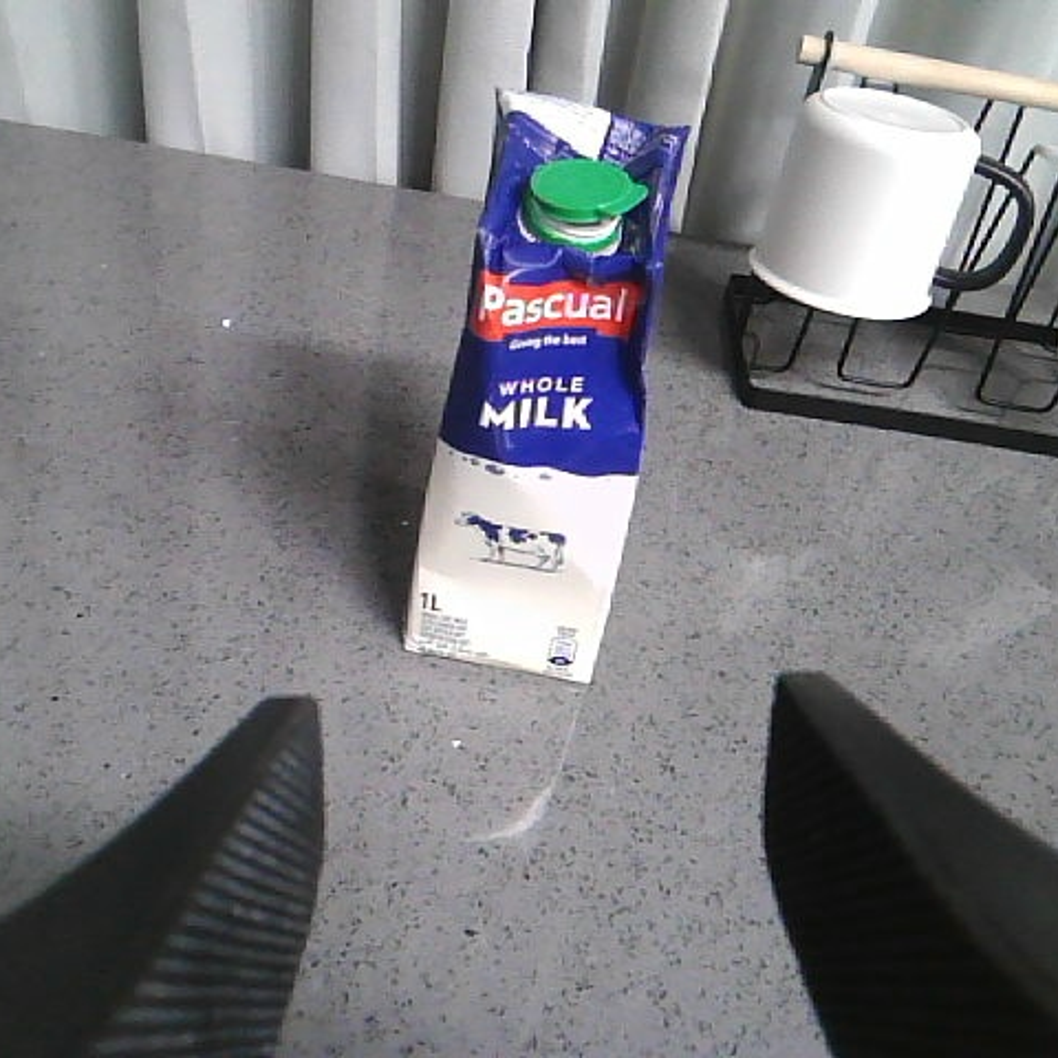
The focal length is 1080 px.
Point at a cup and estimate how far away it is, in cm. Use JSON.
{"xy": [880, 164], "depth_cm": 50.0}
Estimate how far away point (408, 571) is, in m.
0.455
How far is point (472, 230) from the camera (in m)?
0.703
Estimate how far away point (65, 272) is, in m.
0.584
